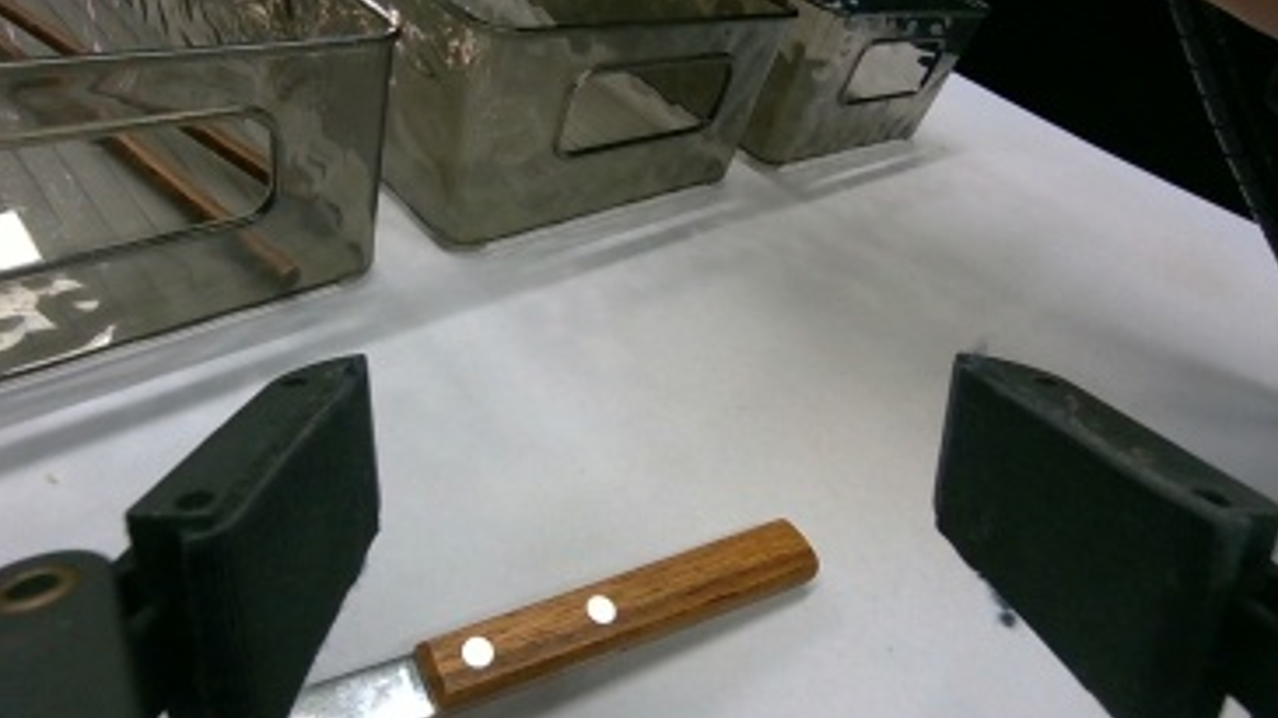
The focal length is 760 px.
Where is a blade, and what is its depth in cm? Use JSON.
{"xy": [358, 705], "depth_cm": 13.2}
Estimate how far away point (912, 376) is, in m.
0.268
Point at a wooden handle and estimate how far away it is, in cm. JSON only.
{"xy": [600, 618], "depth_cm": 15.4}
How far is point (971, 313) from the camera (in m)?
0.313
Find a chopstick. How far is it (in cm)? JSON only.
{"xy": [33, 22], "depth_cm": 25.2}
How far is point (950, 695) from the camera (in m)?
0.176
